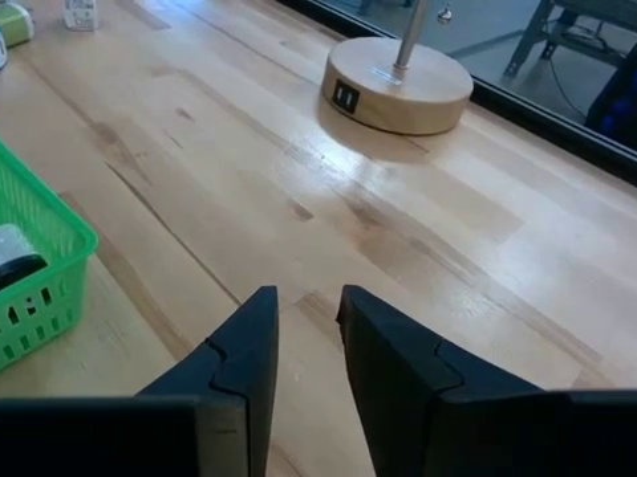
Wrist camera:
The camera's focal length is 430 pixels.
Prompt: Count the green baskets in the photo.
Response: There is one green basket, partly cut off by the left edge.

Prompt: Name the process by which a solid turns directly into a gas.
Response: The process is called sublimation.

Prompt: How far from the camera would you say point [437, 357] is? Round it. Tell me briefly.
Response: 7 centimeters from the camera.

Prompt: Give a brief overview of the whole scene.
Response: Two dark gripper fingers reach over a light wooden tabletop with a plank pattern. A green plastic basket sits at the left edge, and a round wooden base with a metal pole stands near the back. Beyond the table's dark edge, a grey floor and some equipment are partly visible.

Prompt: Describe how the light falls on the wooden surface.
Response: Light reflects off the wood in a soft glare, brightest near the middle and right.

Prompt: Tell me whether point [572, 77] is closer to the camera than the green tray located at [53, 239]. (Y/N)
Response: N

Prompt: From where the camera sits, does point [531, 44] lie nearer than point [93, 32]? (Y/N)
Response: N

